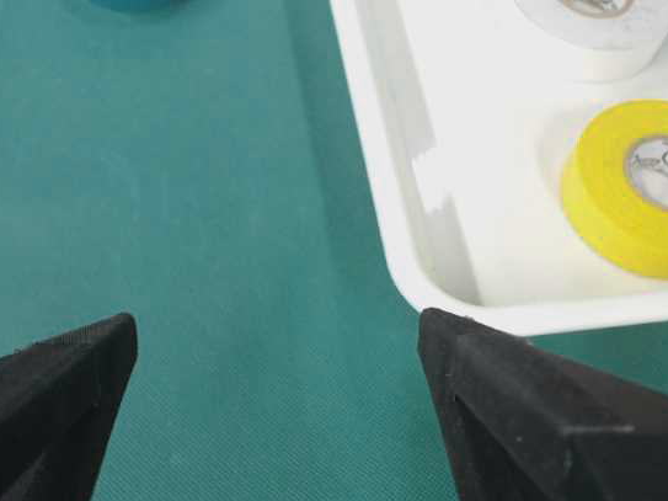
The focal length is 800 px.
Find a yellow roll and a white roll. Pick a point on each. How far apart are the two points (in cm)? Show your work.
Yellow roll: pixel (634, 228), depth: about 29.4 cm
White roll: pixel (578, 40), depth: about 34.0 cm
Difference in the image plane: about 8.5 cm
Depth difference = 34.0 - 29.4 = 4.6 cm
Distance = sqrt(difference in the image plane^2 + depth difference^2) = sqrt(8.5^2 + 4.6^2) = 9.7 cm
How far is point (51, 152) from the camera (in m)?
0.33
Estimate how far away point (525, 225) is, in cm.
31.7
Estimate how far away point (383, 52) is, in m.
0.36
